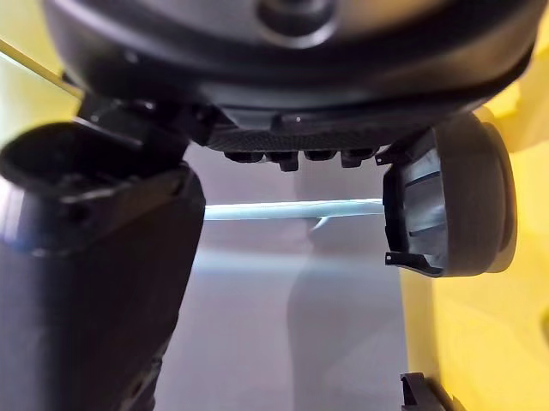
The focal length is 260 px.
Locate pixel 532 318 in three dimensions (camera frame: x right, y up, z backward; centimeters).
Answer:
(13.1, -5.5, -13.3)

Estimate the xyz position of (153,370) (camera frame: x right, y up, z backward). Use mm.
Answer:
(-39, -49, -80)

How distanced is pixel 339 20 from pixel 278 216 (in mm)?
704

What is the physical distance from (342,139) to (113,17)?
0.184 feet

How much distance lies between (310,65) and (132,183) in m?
0.042

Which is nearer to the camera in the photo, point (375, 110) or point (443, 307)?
point (375, 110)

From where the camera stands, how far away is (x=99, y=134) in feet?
0.209

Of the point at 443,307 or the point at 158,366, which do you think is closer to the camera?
the point at 158,366

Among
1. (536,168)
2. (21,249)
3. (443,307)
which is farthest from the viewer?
(443,307)

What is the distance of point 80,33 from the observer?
0.044 m

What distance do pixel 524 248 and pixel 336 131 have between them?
0.141 m

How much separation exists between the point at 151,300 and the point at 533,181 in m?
0.175

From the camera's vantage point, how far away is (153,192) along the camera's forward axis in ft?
0.197

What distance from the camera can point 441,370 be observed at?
0.262 meters

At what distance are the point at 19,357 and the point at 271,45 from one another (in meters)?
0.074

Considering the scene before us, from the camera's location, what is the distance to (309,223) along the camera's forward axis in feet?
2.489

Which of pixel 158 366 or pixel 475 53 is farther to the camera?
pixel 158 366

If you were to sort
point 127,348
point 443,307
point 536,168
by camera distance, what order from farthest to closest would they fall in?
point 443,307
point 536,168
point 127,348

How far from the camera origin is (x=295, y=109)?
54 mm

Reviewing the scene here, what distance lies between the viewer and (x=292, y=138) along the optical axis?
0.075m

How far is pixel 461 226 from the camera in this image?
0.457 ft

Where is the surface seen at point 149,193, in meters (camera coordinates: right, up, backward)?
(-0.030, 0.004, -0.059)

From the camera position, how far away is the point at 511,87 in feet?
0.453
